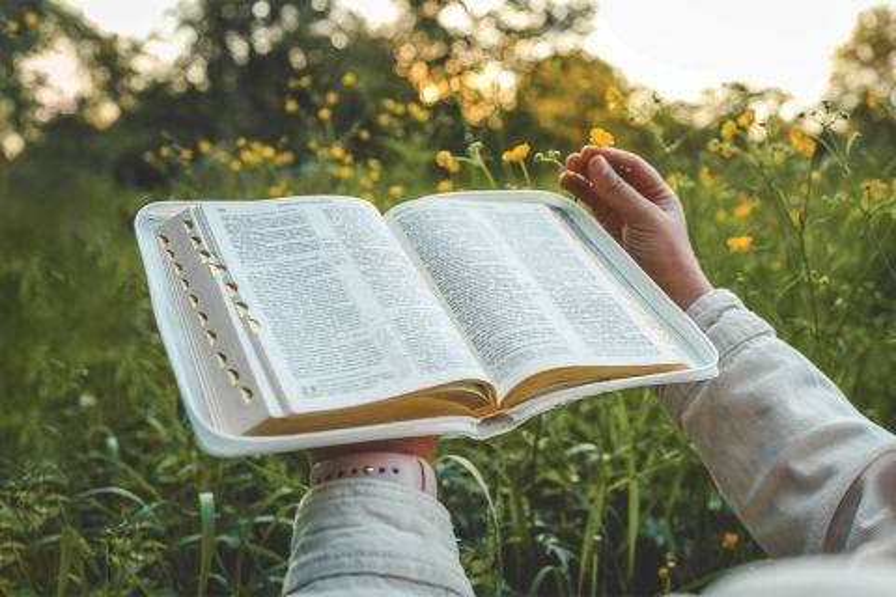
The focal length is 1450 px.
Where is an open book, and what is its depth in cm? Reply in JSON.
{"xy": [400, 314], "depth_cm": 74.9}
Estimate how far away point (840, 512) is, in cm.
76.4
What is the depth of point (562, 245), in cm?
85.9
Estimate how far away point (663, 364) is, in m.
0.756
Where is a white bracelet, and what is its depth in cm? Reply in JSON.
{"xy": [378, 469], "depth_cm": 69.5}
